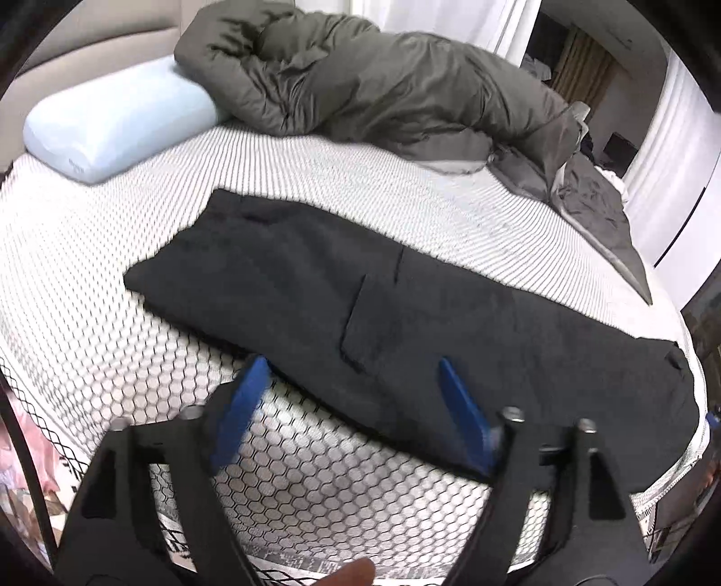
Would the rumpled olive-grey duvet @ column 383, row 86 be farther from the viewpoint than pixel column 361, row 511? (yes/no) Yes.
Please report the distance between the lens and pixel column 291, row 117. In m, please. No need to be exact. ~0.48 meters.
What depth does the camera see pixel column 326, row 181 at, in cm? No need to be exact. ~39 centimeters.
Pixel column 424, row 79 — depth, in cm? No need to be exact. ~45 centimeters.
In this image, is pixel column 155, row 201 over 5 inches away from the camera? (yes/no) Yes.
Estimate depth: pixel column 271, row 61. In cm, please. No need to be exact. ~46 centimeters.
